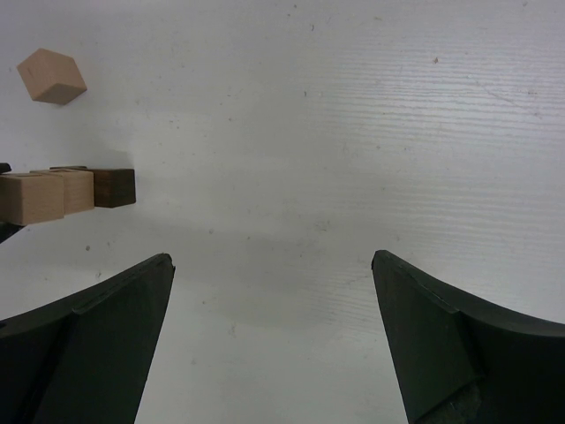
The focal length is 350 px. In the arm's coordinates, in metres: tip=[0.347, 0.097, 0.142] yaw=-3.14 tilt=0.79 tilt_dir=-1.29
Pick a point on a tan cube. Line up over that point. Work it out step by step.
Tan cube: pixel (49, 74)
Going straight down, the gripper lands at: (319, 221)
Error right in the picture ≈ -0.202 m
Error up in the picture ≈ 0.113 m
Picture right, in the arm's axes = (cos(yaw), sin(yaw)) = (cos(-3.14), sin(-3.14)) = (-1.000, -0.002)
Picture up, in the arm's axes = (-sin(yaw), cos(yaw)) = (0.002, -1.000)
Move = error right × picture right + error up × picture up = -0.202 × (-1.000, -0.002) + 0.113 × (0.002, -1.000) = (0.202, -0.113) m
Target = tip + move = (0.347, 0.097) + (0.202, -0.113) = (0.549, -0.016) m
Length of the move = √(0.202² + (-0.113)²) = 0.231 m
Lined up before the move (within 0.02 m)? 0.231 ≥ 0.02, so no
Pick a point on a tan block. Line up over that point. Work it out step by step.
Tan block: pixel (79, 181)
Going straight down, the gripper lands at: (319, 221)
Error right in the picture ≈ -0.172 m
Error up in the picture ≈ 0.032 m
Picture right, in the arm's axes = (cos(yaw), sin(yaw)) = (cos(-3.14), sin(-3.14)) = (-1.000, -0.002)
Picture up, in the arm's axes = (-sin(yaw), cos(yaw)) = (0.002, -1.000)
Move = error right × picture right + error up × picture up = -0.172 × (-1.000, -0.002) + 0.032 × (0.002, -1.000) = (0.172, -0.032) m
Target = tip + move = (0.347, 0.097) + (0.172, -0.032) = (0.519, 0.065) m
Length of the move = √(0.172² + (-0.032)²) = 0.175 m
Lined up before the move (within 0.02 m)? 0.175 ≥ 0.02, so no
